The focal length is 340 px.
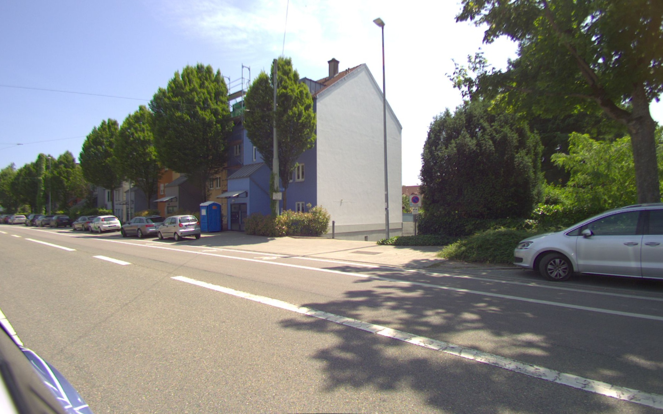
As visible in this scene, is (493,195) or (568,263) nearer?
(568,263)

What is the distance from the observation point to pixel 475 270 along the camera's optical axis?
30.5ft

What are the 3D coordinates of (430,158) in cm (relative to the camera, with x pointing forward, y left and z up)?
(1587, -480, 212)

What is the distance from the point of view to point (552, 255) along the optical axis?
305 inches

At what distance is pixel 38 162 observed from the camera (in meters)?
61.0

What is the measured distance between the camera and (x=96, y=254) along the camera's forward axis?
41.1ft

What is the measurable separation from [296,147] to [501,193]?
39.3 ft

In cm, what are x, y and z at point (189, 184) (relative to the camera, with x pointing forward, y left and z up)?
(2872, 1138, 176)

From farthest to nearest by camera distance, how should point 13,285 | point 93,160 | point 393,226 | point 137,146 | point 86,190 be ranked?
point 86,190
point 93,160
point 137,146
point 393,226
point 13,285

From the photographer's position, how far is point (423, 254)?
40.9 ft

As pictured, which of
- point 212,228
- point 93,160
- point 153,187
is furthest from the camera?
point 93,160

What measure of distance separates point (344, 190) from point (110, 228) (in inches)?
840

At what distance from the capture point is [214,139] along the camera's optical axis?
2691 centimetres

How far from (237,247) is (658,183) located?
613 inches

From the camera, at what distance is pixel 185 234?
67.8ft

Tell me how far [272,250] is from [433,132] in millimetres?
9303

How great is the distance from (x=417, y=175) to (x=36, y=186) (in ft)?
231

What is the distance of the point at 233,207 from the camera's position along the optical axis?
26560 mm

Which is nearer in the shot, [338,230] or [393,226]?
[338,230]

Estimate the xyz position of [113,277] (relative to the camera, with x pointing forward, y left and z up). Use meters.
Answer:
(7.84, 4.84, -1.59)

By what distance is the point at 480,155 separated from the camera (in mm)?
14266

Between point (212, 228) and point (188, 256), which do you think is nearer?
point (188, 256)

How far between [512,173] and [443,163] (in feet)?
9.28
